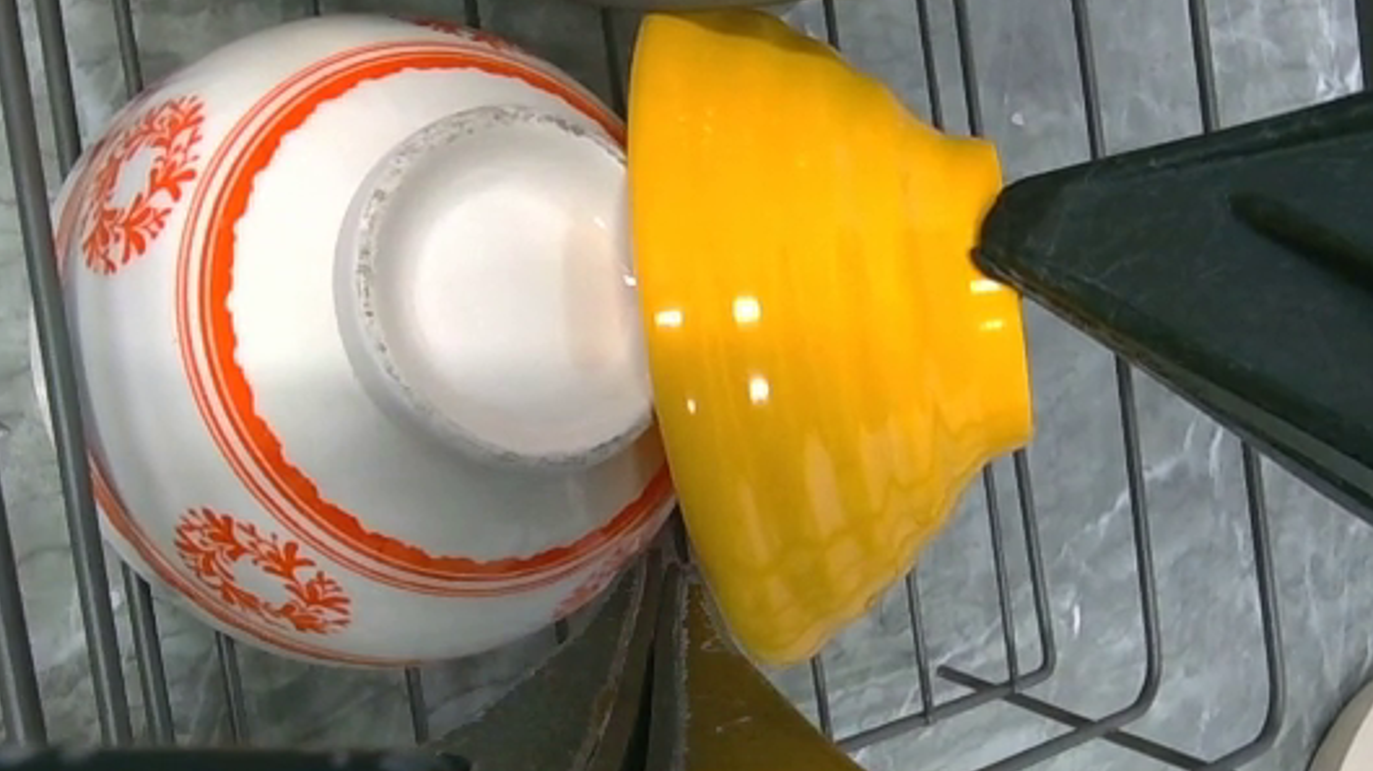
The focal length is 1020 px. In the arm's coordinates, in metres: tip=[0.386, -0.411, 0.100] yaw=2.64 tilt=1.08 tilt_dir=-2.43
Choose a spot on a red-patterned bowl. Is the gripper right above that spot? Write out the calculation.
Red-patterned bowl: pixel (273, 354)
Where the gripper would land: (475, 573)
Gap right in the picture ≈ -0.055 m
Gap up in the picture ≈ 0.028 m
Picture right, in the arm's axes = (cos(yaw), sin(yaw)) = (cos(2.64), sin(2.64)) = (-0.877, 0.481)
Picture up, in the arm's axes = (-sin(yaw), cos(yaw)) = (-0.481, -0.877)
Move = gap right · picture right + gap up · picture up = -0.055 · (-0.877, 0.481) + 0.028 · (-0.481, -0.877) = (0.035, -0.051) m
Goal = tip + move = (0.386, -0.411) + (0.035, -0.051) = (0.421, -0.462) m
Length of the move = √(0.035² + (-0.051)²) = 0.062 m
Lined up (within 0.02 m)? 0.062 ≥ 0.02, so no
